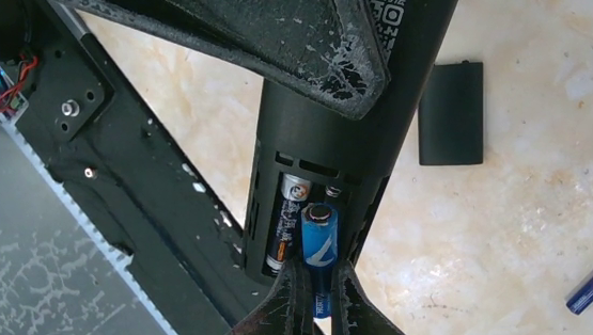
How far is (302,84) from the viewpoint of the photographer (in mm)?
102

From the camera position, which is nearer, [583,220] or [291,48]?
[291,48]

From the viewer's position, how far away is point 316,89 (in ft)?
0.335

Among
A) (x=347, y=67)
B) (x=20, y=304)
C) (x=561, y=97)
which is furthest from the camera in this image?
(x=20, y=304)

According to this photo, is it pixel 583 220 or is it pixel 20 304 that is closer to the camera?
pixel 583 220

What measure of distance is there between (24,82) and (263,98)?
0.353 m

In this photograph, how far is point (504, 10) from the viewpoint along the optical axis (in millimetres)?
263

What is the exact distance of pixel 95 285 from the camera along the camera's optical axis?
432mm

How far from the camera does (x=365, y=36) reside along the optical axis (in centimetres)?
9.4

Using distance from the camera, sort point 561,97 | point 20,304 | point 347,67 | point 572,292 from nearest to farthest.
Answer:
point 347,67
point 561,97
point 572,292
point 20,304

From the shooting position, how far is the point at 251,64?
101mm

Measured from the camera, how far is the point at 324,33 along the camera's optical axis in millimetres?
95

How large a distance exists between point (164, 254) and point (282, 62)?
0.325 m

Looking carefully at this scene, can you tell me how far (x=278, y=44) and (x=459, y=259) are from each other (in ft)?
0.830

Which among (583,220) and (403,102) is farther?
(583,220)

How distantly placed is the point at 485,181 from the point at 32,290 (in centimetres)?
43.4

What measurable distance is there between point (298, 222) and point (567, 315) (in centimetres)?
24.6

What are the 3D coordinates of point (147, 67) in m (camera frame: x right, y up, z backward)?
(-0.110, 0.074, -0.363)

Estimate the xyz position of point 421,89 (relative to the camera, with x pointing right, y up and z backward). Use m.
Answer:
(0.030, 0.019, -0.111)

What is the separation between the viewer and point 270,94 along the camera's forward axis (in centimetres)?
11.9

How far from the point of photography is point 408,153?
0.303 meters

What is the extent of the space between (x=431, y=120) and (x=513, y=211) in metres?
0.080

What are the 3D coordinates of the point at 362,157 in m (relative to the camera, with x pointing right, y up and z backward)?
(0.017, 0.003, -0.120)
